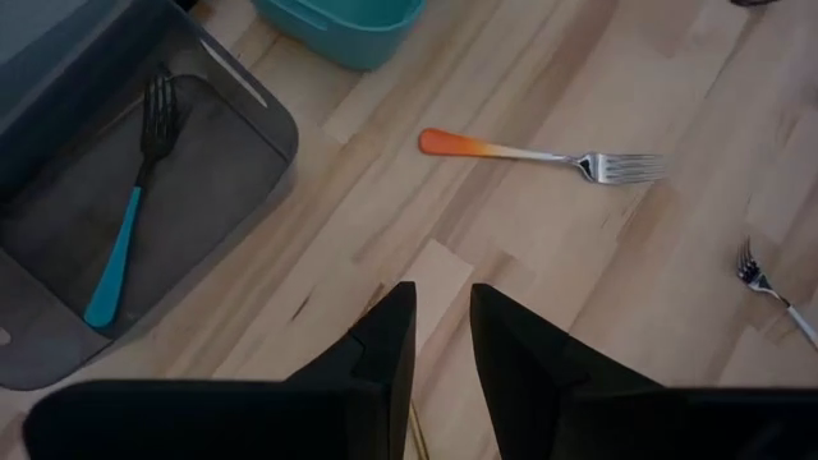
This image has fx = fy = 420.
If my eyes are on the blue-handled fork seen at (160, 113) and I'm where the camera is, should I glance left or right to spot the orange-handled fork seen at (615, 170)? right
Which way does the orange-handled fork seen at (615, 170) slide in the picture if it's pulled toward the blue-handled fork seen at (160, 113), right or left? left
